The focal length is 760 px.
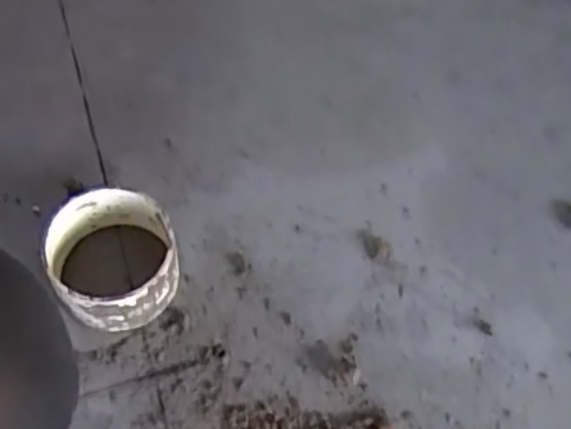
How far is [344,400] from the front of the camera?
0.664 metres

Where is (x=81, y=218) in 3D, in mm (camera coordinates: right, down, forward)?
(-186, 4, 701)

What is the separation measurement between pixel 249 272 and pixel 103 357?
15.1cm

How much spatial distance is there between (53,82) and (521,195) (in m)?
0.535

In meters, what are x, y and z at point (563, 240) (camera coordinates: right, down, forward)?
(0.276, 0.026, 0.748)

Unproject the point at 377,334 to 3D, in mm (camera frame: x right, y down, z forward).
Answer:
(85, 111, 700)

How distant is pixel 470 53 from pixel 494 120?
0.098 meters

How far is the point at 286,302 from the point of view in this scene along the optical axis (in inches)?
27.92

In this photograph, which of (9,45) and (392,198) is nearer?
(392,198)

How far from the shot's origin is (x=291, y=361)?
682 millimetres

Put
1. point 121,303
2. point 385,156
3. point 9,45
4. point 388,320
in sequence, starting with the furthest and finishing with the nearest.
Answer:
point 9,45
point 385,156
point 388,320
point 121,303

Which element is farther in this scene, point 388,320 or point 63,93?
point 63,93

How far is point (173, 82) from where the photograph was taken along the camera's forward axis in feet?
2.740

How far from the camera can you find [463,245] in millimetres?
758

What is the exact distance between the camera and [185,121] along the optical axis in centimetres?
79.8

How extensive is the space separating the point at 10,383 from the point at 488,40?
2.418ft

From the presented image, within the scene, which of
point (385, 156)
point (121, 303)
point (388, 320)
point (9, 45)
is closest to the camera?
point (121, 303)

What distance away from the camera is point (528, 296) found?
0.731 m

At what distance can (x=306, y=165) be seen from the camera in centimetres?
79.4

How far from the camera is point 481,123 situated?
32.22 inches

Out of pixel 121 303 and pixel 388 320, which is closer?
pixel 121 303

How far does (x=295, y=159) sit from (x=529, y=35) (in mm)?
329

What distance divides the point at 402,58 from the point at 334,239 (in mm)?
251
